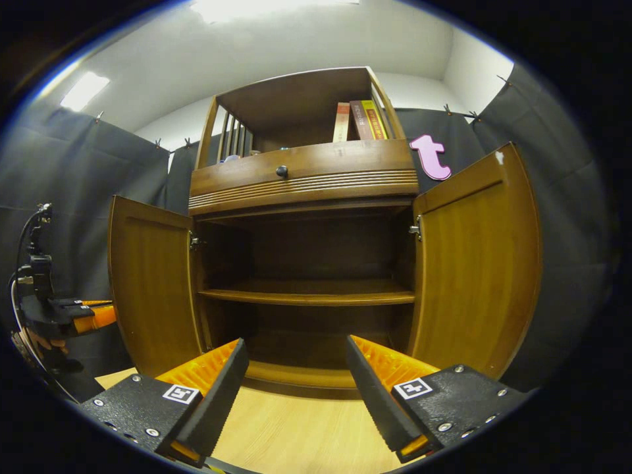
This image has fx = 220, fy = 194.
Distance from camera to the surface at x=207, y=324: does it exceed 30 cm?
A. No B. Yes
B. Yes

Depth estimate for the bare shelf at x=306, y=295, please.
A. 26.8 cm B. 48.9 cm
B. 48.9 cm

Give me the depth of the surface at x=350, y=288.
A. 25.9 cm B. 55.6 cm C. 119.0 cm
B. 55.6 cm

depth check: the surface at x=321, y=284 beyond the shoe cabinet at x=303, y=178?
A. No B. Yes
B. Yes

